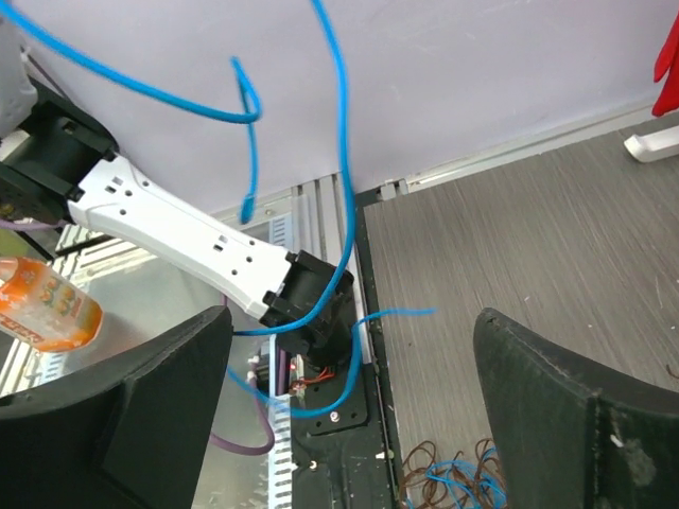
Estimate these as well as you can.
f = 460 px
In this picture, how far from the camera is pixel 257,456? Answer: 0.497 m.
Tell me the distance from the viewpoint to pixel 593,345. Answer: 0.445 m.
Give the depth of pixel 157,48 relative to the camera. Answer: 0.577 m.
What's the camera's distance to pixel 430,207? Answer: 0.635 m.
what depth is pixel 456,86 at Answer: 0.642 m.
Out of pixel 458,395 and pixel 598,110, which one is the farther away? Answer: Pixel 598,110.
